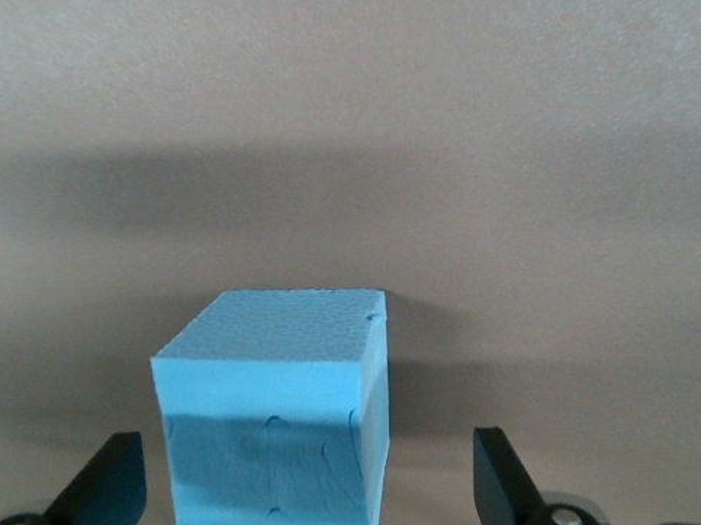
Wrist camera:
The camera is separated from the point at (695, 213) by 171 millimeters.
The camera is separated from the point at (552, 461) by 201 millimeters.
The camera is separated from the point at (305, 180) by 187 millimeters.
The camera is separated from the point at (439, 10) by 167 millimeters.
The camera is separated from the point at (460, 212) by 182 millimeters.
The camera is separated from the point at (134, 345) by 215 millimeters.
